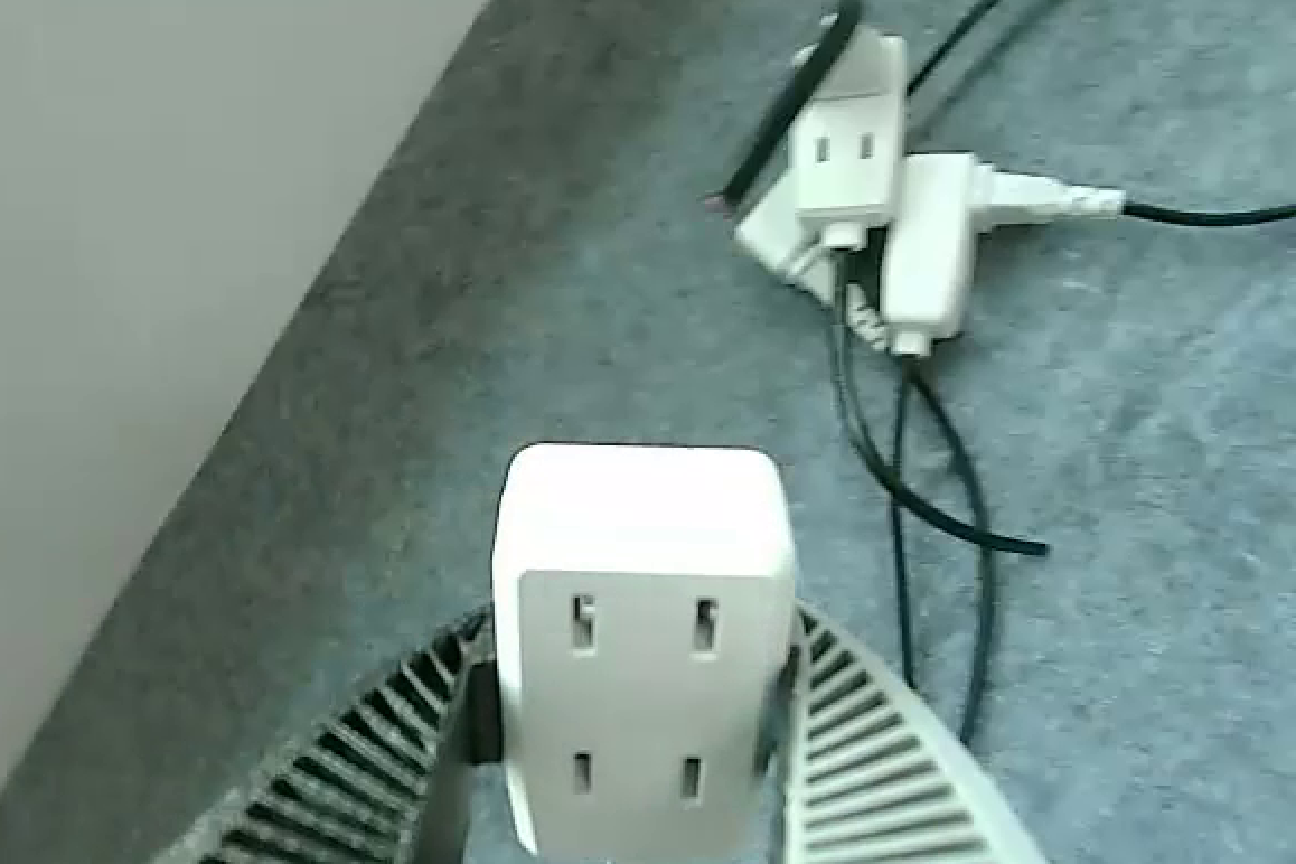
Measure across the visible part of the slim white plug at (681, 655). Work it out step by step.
Physical size ≈ 3.2 cm
Endpoints: (498, 655), (786, 655)
Apparent size = 786 - 498 = 288 px
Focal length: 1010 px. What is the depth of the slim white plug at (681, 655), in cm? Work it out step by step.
Distance = focal length × physical size / apparent size = 1010 × 3.2 / 288 = 11.2 cm
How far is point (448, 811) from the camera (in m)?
0.105
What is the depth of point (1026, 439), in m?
0.293
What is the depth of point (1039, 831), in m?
0.283
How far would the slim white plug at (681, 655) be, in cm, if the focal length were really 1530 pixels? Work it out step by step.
Distance = focal length × physical size / apparent size = 1530 × 3.2 / 288 = 17.0 cm
